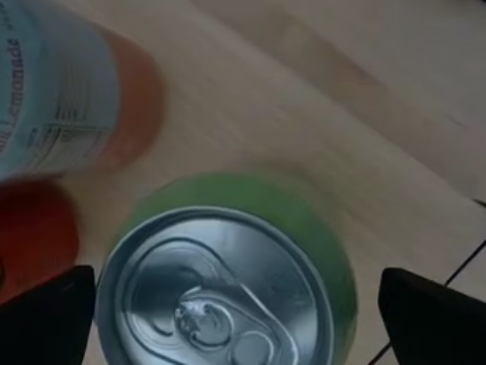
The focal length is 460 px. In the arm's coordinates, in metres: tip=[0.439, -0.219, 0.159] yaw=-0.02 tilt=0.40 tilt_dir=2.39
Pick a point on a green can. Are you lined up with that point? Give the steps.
Green can: at (228, 299)
Going straight down, the gripper lands at: (243, 290)
Offset right in the picture: about -0.001 m
Offset up in the picture: about 0.001 m
Picture right, in the arm's axes = (cos(yaw), sin(yaw)) = (cos(-0.02), sin(-0.02)) = (1.000, -0.020)
Picture up, in the arm's axes = (-sin(yaw), cos(yaw)) = (0.020, 1.000)
Move = offset right * picture right + offset up * picture up = -0.001 * (1.000, -0.020) + 0.001 * (0.020, 1.000) = (-0.001, 0.001) m
Target = tip + move = (0.439, -0.219) + (-0.001, 0.001) = (0.438, -0.218) m
Length of the move = sqrt((-0.001)^2 + 0.001^2) = 0.001 m
Lined up (within 0.02 m)? 0.001 < 0.02, so yes
